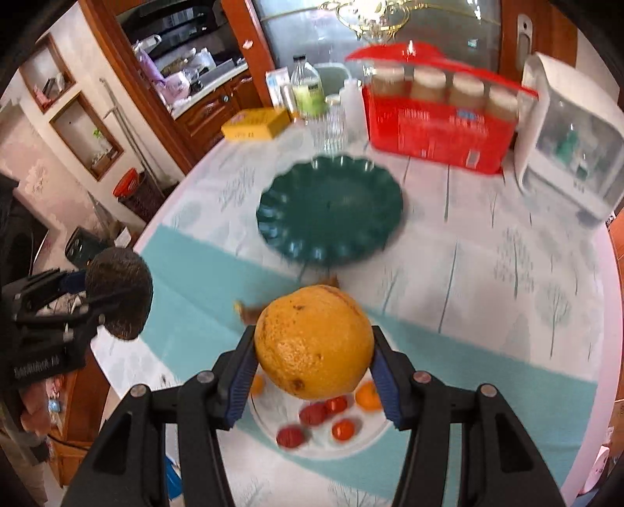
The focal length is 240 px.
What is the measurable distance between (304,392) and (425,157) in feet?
1.55

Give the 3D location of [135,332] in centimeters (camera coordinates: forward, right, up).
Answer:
(13.6, -13.1, -4.7)

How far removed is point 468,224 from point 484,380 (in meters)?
0.24

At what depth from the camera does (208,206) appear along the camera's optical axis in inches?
18.63

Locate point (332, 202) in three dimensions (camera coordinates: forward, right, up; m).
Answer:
(0.392, 0.032, 0.110)

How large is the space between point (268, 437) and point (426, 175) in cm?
50.3

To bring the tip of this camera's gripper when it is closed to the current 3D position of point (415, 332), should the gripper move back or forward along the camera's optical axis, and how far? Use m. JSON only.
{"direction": "forward", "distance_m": 0.147}

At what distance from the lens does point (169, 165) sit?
1.25 meters

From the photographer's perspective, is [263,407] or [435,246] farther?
[435,246]

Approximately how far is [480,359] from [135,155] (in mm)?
1811

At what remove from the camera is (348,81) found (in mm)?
399

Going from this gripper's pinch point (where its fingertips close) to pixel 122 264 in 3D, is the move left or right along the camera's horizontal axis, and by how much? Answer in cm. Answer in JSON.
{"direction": "left", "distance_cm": 13.1}

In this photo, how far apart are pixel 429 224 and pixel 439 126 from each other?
180 mm

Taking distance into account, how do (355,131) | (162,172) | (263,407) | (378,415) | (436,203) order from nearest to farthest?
(378,415) → (263,407) → (436,203) → (355,131) → (162,172)

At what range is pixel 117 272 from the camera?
120mm

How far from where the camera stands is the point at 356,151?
458mm

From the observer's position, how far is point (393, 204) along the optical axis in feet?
1.14

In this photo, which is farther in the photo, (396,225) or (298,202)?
(298,202)

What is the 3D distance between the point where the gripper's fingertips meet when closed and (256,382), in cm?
18.8

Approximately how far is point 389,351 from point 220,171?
58.3cm

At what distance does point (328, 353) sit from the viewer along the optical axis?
8.4cm

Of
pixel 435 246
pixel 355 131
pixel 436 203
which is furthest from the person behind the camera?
pixel 355 131

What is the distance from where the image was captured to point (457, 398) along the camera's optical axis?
6.4 cm

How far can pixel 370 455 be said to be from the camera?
21.5cm

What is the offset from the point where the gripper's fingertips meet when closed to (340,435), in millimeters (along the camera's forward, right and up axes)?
(91, 30, -152)

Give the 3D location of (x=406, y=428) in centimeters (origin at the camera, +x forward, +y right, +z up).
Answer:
(6.1, 3.1, -5.3)

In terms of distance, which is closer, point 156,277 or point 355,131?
point 156,277
